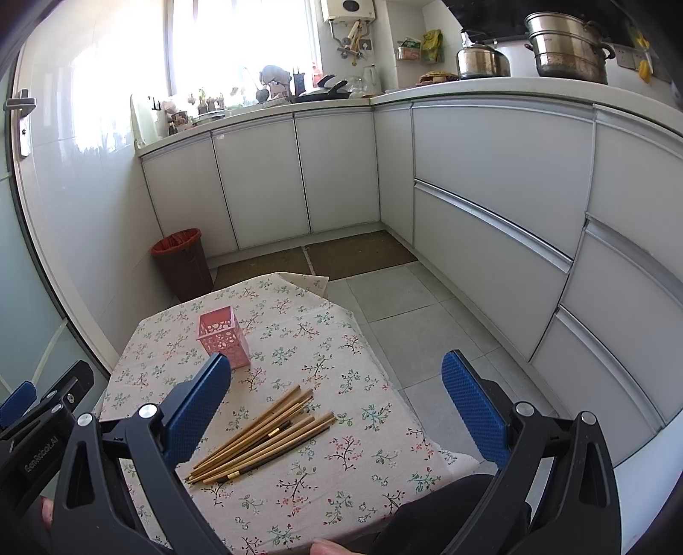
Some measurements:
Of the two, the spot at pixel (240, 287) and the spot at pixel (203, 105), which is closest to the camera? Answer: spot at pixel (240, 287)
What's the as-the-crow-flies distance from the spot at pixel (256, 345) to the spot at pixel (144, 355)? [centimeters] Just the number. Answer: 31.4
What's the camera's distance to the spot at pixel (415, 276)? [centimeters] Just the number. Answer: 112.8
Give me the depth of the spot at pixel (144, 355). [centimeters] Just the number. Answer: 50.9
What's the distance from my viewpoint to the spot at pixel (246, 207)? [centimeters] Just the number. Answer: 124.0
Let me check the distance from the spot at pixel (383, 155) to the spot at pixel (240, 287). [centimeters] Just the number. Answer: 95.3
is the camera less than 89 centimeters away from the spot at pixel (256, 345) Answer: Yep
